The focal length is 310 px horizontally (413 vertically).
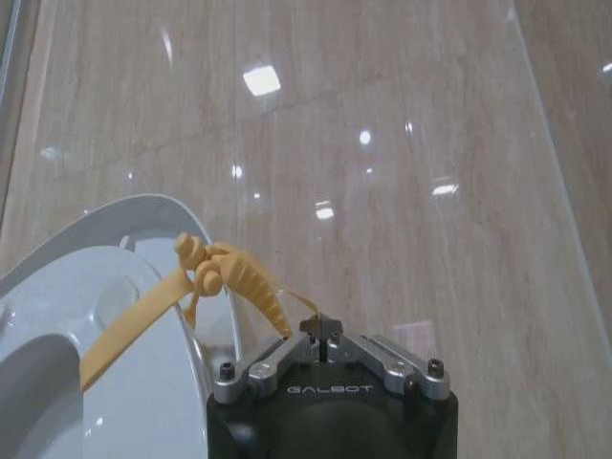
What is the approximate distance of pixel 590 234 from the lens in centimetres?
45.5

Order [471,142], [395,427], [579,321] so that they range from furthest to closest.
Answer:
[471,142] > [579,321] > [395,427]

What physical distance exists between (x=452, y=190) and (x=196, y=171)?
20.65 inches

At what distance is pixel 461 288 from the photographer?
0.490 m

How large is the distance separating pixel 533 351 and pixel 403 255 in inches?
8.24

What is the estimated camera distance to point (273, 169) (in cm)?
63.2

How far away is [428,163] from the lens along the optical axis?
21.45 inches

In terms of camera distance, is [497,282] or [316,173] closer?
[497,282]

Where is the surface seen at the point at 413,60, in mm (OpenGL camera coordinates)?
(199, 249, -593)

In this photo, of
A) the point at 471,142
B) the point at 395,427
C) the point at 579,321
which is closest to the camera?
the point at 395,427

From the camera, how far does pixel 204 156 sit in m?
0.695

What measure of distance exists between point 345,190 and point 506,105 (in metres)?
0.293

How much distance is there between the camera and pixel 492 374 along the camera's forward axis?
0.454m

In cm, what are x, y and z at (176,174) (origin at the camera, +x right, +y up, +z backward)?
(-30.4, 10.2, -71.0)

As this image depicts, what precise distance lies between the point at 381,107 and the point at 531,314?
35.8 centimetres

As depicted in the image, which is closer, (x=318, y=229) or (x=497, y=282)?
(x=497, y=282)

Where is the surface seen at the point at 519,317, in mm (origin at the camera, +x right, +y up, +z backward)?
(314, -94, -461)

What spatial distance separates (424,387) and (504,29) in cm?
62.2

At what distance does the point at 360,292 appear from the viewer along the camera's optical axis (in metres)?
0.531

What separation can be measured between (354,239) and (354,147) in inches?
5.33

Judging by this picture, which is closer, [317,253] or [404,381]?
[404,381]

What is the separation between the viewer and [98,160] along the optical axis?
2.621 feet

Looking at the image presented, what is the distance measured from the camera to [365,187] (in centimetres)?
56.8
